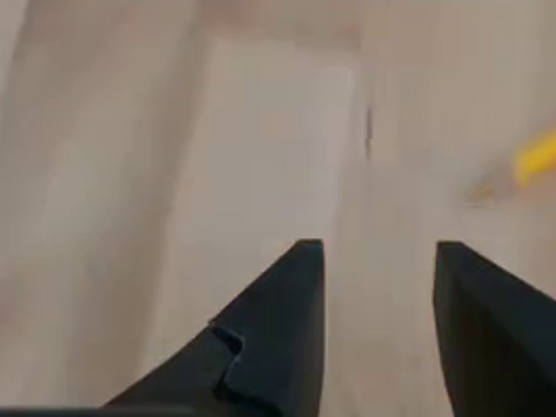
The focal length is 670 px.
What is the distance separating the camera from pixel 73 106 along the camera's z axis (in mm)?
180

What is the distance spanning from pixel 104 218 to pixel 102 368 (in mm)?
36

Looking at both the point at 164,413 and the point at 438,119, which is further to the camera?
the point at 438,119

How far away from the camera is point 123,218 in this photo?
17.5 cm

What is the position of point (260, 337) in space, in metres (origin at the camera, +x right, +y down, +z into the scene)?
(-0.002, 0.014, 0.074)

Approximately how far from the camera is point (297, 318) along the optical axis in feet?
0.26

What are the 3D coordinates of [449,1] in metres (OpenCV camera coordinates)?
(0.049, -0.059, 0.185)

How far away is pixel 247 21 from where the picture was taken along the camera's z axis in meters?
0.18

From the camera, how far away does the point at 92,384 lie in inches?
6.60

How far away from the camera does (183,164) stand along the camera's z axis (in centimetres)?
17.7

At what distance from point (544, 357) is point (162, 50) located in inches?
5.53

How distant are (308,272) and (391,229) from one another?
0.278ft

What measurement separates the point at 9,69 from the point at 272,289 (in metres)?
0.13

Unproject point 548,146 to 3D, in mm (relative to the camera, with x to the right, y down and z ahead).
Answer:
(72, -16, 174)

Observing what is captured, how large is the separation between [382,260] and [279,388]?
11.2cm

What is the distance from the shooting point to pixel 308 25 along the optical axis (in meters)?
0.18

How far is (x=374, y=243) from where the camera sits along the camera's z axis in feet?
0.57

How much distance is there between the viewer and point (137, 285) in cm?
17.2

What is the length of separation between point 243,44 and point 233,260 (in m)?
0.06

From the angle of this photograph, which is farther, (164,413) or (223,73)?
(223,73)
